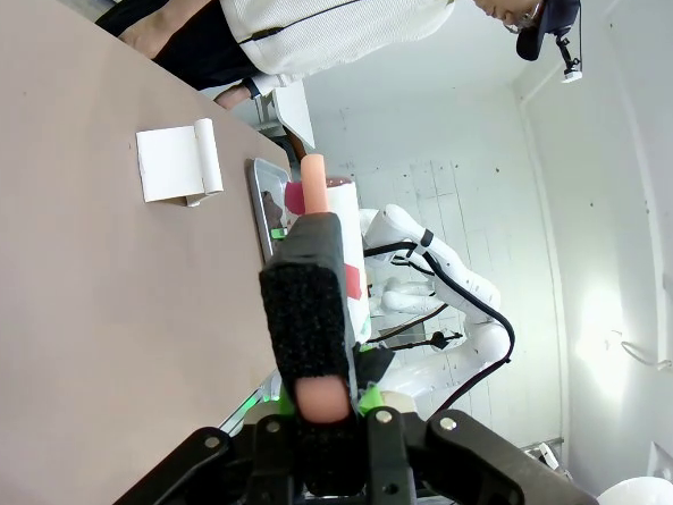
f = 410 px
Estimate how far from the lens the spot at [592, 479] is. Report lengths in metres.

Approximately 2.96 meters.

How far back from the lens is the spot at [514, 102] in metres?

Approximately 3.75 meters.

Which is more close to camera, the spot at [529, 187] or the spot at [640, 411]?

The spot at [640, 411].

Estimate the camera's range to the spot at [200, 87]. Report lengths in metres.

Approximately 0.89 meters.

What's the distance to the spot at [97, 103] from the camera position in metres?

Approximately 0.43 meters.

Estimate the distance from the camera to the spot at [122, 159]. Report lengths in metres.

Approximately 0.48 meters.

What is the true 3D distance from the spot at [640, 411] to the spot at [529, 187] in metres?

Approximately 2.39 meters.

